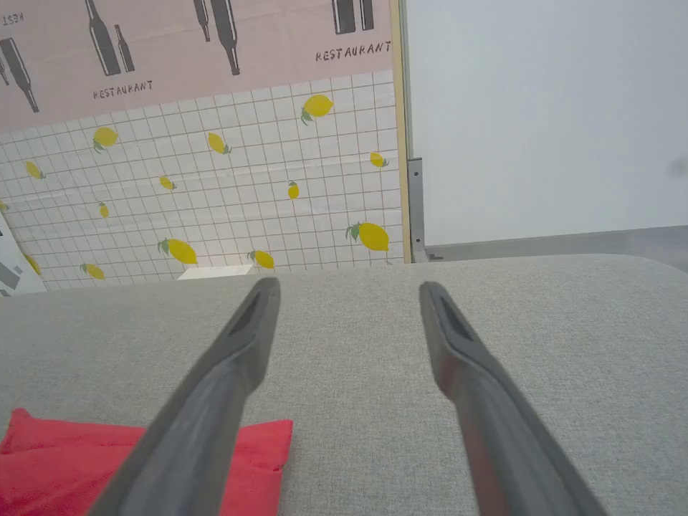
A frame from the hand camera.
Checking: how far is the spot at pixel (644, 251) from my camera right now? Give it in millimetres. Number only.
1130
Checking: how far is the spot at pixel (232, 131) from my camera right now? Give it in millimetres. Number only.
910
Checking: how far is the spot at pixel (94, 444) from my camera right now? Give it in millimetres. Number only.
253
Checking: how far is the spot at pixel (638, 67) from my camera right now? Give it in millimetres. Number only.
921
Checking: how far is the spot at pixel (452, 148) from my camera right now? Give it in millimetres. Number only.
1055
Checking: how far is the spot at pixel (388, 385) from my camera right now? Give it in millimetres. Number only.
289
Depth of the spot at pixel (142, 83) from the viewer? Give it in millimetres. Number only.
874
